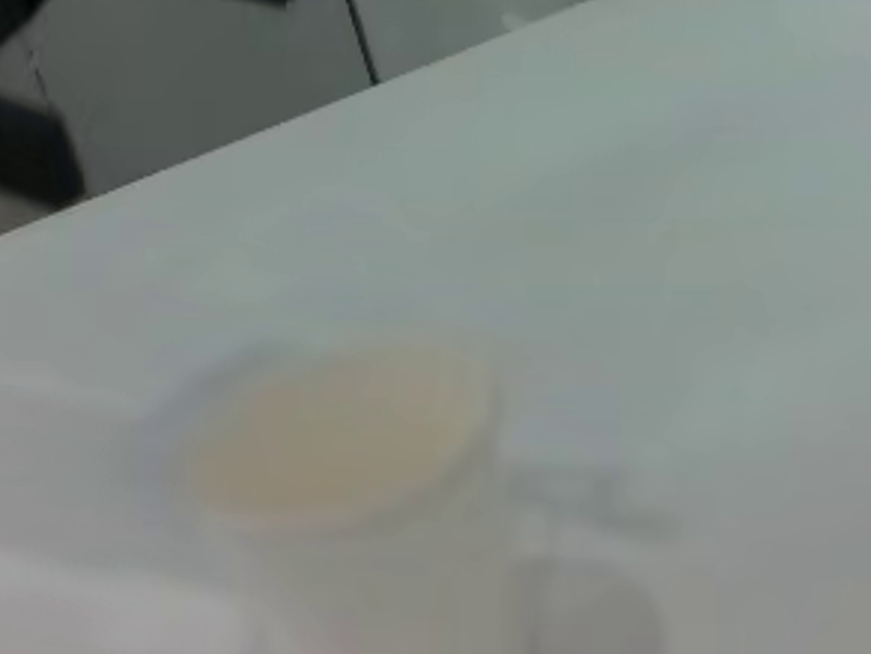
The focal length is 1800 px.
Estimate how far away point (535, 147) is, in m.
0.71
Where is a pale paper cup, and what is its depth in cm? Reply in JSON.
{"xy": [422, 565], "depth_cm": 38.6}
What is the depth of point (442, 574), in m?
0.39
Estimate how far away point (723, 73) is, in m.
0.74
